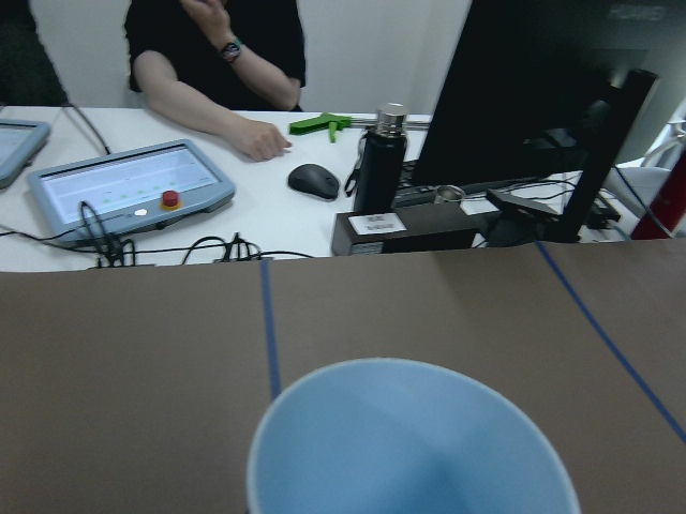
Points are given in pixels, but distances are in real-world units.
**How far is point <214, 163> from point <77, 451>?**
62.2 centimeters

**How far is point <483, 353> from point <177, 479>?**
33.1 centimeters

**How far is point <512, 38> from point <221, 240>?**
48.0 centimeters

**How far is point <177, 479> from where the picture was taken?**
40.7 centimeters

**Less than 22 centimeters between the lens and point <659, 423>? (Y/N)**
N

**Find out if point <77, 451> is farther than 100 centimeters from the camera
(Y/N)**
N

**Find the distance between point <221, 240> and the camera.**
74.6 centimeters

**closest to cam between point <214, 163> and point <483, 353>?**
point <483, 353>

